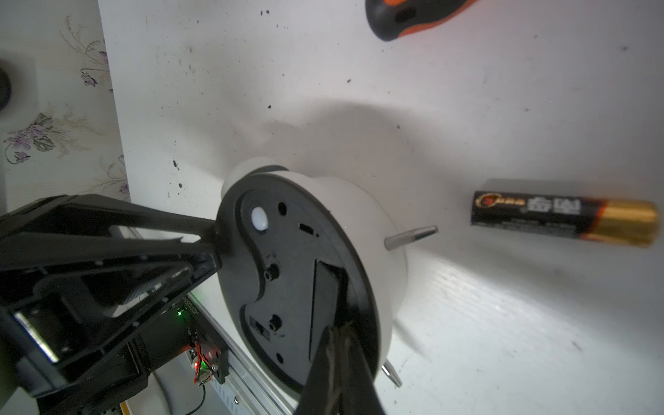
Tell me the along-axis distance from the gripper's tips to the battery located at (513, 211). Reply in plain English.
About 1.7 cm.

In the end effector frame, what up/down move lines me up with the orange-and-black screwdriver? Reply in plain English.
Approximately 10.9 cm up.

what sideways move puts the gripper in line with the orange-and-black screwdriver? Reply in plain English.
Around 2.4 cm to the right.

